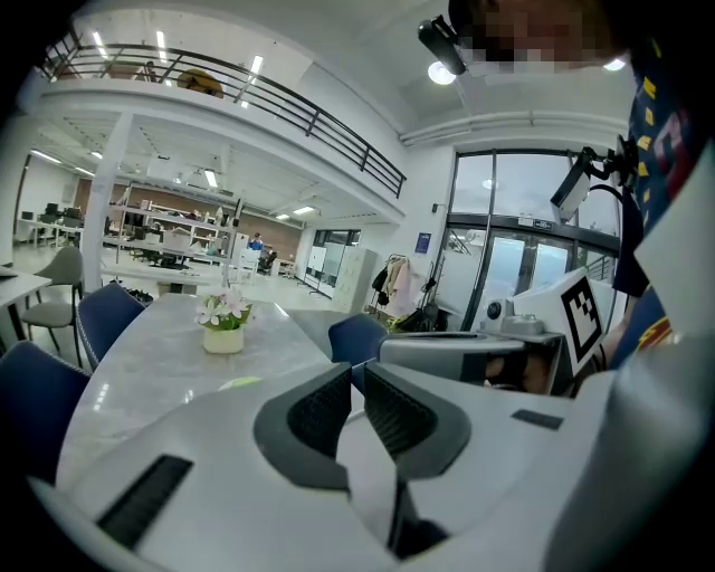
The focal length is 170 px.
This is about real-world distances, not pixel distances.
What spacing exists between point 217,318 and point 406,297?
3.378m

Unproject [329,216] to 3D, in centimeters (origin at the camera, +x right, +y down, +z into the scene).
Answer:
(-94.4, -238.7, 558.6)

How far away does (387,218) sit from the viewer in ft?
12.744

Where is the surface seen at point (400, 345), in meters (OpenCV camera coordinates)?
(0.031, 0.043, 0.114)

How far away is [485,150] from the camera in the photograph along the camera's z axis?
8.953ft

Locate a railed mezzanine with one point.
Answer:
(280, 95)

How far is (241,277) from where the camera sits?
183.78 inches

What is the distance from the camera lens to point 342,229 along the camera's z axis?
577.9cm

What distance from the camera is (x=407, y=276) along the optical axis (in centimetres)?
339.0

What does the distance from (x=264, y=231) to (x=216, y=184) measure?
279.1 centimetres

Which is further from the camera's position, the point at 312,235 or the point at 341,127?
the point at 312,235

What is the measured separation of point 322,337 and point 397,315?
5.549ft

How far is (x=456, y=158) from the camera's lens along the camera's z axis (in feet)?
10.612

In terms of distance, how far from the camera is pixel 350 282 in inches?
174.62

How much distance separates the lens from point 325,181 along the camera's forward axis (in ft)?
8.759

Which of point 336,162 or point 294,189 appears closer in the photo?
point 336,162

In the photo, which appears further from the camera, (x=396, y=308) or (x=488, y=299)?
(x=396, y=308)

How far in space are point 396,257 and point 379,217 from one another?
1.380m
